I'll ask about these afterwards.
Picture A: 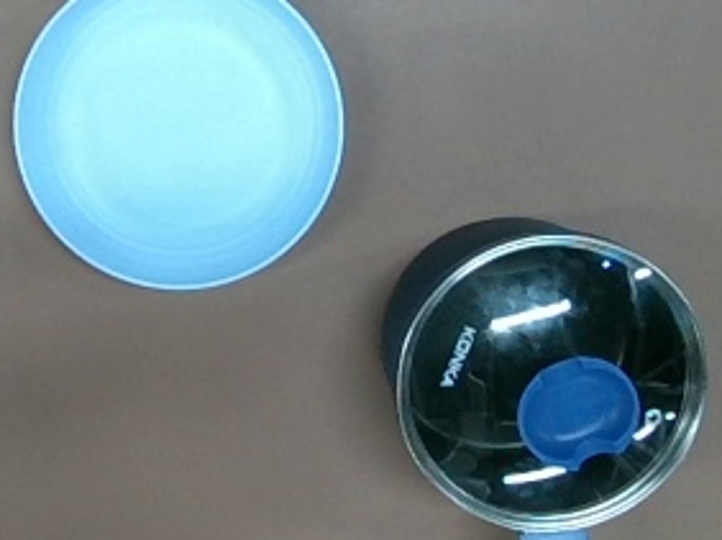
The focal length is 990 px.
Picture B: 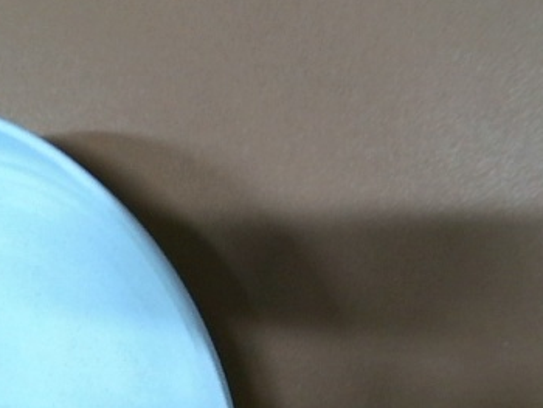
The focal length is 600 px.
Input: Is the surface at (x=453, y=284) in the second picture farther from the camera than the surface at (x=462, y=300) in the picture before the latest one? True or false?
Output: false
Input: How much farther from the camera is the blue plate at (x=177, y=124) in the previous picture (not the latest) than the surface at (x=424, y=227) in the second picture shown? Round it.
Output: 0.45 metres
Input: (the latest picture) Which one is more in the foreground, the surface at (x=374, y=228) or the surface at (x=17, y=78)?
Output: the surface at (x=374, y=228)
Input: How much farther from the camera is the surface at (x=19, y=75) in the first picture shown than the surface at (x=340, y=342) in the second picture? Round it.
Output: 0.43 metres
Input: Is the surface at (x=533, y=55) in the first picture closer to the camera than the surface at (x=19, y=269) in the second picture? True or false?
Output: false
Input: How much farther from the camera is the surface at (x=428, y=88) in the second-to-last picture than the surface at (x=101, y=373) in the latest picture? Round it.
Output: 0.44 metres
